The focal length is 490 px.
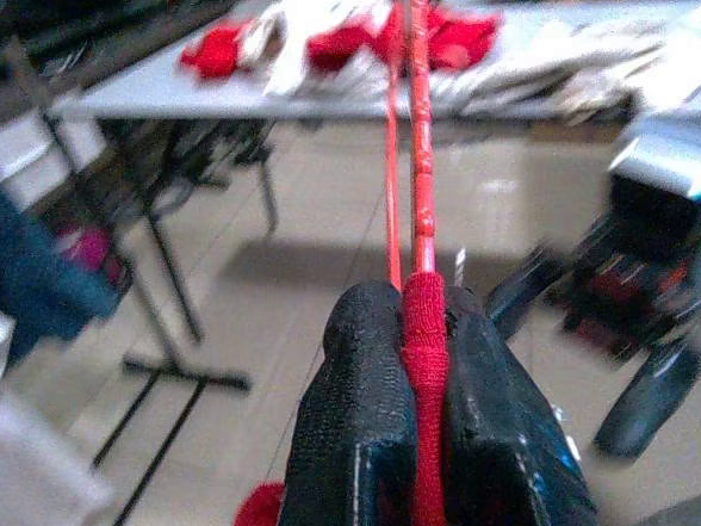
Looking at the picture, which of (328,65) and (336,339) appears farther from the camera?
(328,65)

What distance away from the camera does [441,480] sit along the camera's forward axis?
6.2 centimetres

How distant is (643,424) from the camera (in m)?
0.167

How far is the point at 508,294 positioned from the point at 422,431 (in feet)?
0.554

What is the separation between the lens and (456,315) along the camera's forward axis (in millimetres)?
79

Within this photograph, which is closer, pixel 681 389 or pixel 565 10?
pixel 681 389

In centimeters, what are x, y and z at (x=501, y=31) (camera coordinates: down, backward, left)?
(-45.5, -94.1, -29.7)

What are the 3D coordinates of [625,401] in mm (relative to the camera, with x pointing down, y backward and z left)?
(51, -175, -102)

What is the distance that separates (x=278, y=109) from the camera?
0.833 meters

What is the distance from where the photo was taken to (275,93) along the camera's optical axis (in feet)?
2.774

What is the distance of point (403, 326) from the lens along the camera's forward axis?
74 mm

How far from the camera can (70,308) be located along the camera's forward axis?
0.783 metres

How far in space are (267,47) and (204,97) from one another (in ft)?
0.520

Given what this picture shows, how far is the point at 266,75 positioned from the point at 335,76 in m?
0.182

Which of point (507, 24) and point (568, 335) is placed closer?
point (568, 335)

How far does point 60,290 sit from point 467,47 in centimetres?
76.5

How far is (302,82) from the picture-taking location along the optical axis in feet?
2.726

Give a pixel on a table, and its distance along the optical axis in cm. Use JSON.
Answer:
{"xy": [161, 94], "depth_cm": 93.7}
